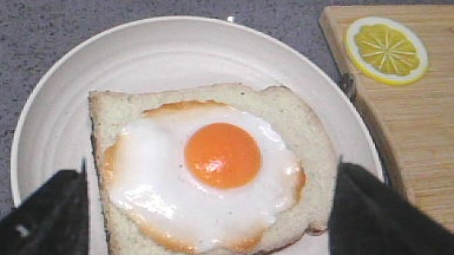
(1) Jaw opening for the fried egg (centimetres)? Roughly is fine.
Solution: 9
